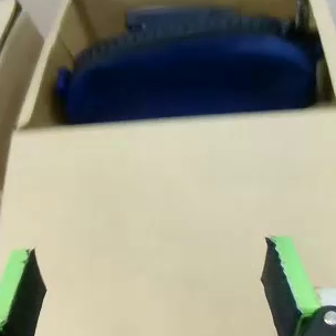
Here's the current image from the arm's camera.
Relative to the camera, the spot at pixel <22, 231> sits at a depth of 25 cm.
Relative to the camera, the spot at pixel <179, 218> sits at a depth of 23 cm.
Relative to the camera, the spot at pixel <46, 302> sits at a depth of 24 cm.
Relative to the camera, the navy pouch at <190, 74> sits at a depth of 29 cm.
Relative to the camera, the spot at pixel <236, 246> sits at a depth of 22 cm.
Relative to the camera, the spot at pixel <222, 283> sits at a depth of 22 cm.
